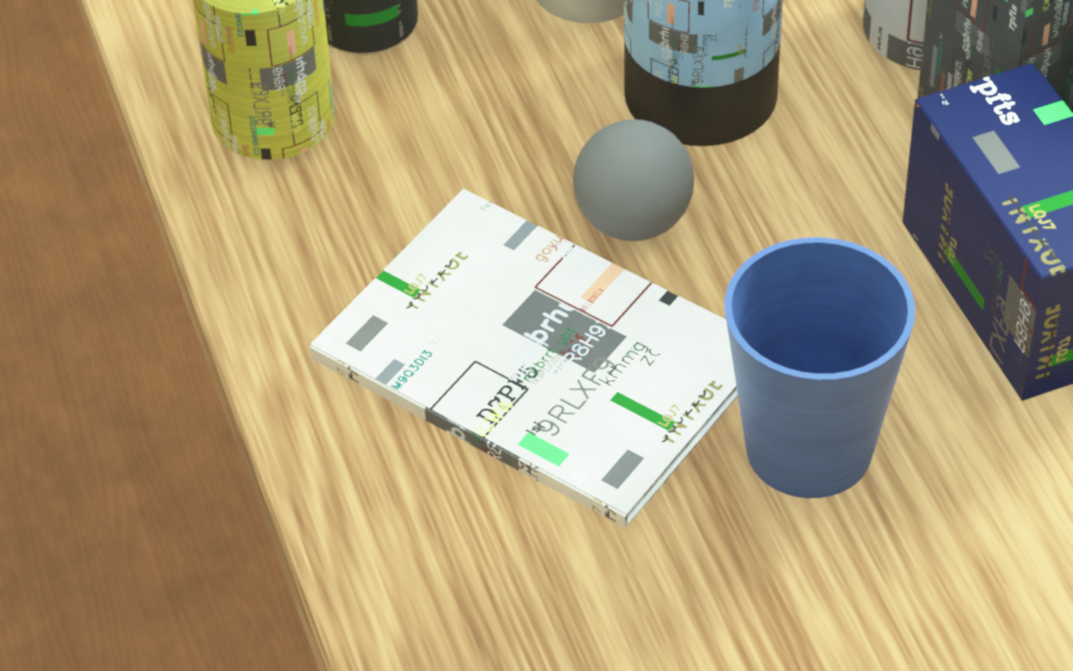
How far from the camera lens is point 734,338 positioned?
121.4 centimetres

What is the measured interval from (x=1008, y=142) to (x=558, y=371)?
0.225 m

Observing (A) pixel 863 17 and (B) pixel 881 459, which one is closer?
(B) pixel 881 459

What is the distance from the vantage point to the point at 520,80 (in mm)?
1453

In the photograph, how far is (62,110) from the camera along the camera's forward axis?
2.753 metres

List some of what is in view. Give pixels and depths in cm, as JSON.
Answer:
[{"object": "book", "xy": [538, 356], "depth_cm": 132.2}, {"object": "cup", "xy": [818, 332], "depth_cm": 128.1}]

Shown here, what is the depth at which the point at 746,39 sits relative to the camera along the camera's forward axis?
1.373 meters

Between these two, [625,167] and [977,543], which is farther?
[625,167]

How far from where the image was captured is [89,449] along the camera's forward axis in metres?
2.481

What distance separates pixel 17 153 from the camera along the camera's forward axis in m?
2.717

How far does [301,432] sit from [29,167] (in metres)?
1.456

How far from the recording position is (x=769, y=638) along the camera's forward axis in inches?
48.36

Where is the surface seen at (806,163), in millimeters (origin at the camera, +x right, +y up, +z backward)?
(131, 83, -1411)

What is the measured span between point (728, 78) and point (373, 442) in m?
0.251

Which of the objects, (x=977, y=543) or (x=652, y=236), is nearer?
(x=977, y=543)

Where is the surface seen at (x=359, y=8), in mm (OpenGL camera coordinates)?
(-87, 161, -1439)

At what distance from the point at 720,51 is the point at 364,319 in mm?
211

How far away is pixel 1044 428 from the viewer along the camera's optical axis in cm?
130.0
